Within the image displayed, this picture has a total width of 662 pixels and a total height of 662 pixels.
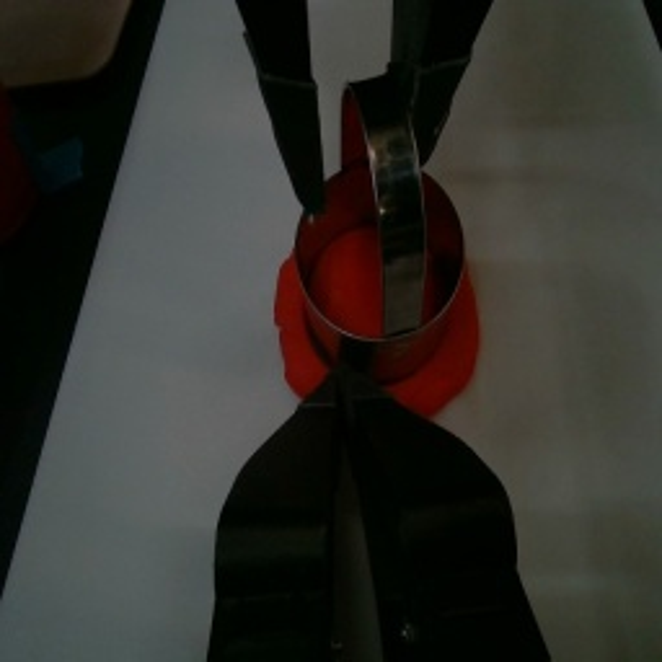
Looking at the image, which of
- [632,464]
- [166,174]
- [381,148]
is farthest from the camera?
[166,174]

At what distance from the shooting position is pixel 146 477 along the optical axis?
14.1 cm

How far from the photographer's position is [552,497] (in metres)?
0.133

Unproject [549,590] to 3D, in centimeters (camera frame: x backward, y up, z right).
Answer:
(-12.5, -6.0, 6.8)

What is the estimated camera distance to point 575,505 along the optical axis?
0.132 meters

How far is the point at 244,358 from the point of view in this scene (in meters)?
0.152

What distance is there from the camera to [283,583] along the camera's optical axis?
2.74 inches

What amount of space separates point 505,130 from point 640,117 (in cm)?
6.1

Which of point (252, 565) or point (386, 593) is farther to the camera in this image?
point (386, 593)

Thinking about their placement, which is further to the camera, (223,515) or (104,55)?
(104,55)

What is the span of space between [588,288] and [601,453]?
48 millimetres

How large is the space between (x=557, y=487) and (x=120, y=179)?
0.644 ft

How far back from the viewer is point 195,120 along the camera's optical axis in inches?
7.26

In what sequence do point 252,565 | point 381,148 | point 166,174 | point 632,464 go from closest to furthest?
point 252,565 → point 381,148 → point 632,464 → point 166,174

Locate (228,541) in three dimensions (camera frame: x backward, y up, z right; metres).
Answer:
(-0.070, -0.027, -0.018)

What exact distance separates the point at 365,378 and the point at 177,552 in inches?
3.05

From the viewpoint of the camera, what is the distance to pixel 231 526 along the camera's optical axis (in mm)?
72

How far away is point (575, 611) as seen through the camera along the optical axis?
0.404ft

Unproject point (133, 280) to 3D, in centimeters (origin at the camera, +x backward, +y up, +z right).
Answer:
(-16.0, 1.7, -8.0)

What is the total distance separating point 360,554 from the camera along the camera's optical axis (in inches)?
5.04

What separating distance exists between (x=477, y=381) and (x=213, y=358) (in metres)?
0.098

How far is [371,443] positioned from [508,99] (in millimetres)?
149

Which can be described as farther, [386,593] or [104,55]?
[104,55]
